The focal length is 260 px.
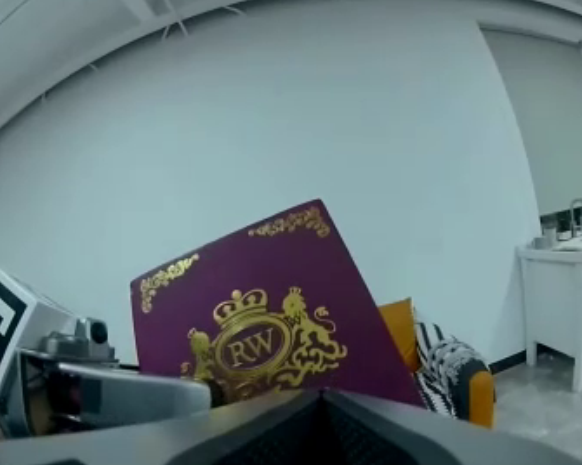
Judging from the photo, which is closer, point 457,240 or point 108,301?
point 457,240

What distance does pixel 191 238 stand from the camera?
1.484 metres

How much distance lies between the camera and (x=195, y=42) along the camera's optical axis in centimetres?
154.9

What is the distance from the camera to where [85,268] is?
1.565m

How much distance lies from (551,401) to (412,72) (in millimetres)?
2081

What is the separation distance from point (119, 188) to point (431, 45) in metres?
2.180

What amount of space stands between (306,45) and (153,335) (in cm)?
179.6

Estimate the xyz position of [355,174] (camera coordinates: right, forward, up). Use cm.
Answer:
(34.6, 140.0, 32.4)

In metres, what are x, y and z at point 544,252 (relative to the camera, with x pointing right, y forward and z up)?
(1.379, 1.044, -0.071)

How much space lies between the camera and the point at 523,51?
146.4 centimetres

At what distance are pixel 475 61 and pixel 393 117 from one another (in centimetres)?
78.7

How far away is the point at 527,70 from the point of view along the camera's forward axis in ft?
4.766

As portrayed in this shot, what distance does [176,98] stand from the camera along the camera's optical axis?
153.9cm

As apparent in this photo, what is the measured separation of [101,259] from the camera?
1.551 m

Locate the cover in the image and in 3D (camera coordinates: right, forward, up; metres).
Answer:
[254, 318], at (-0.022, 0.147, -0.049)

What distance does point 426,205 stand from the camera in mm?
1349

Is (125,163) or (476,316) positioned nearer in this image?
(476,316)

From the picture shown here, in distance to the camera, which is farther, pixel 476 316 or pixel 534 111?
pixel 534 111
